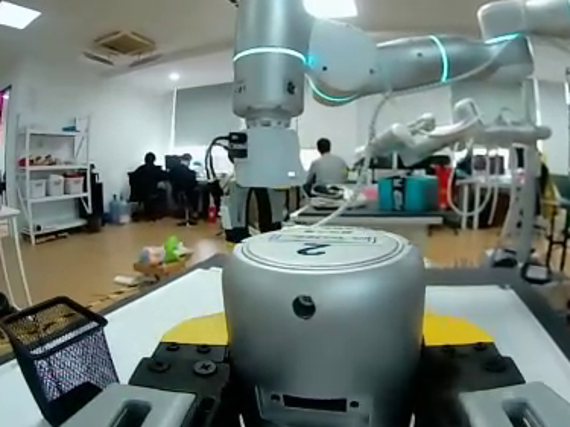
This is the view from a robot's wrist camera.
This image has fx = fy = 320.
Under 0.8 m from the camera, the spot at 529,199? -> nope
In this picture, how far from the camera is the spot at 143,25? Round it. -> about 3.0 m
Estimate how far from the lens the spot at 219,99 is. Round it. -> about 5.2 m
At what distance from the camera does the spot at 81,163 appear? Round it. -> about 4.2 m
camera to the spot at 120,34 distance pls
Round it. -> about 3.2 m
What is the depth value of the spot at 357,43? Round it. -> about 0.4 m
does the camera sit more than 1 m from the spot at 392,221 -> yep
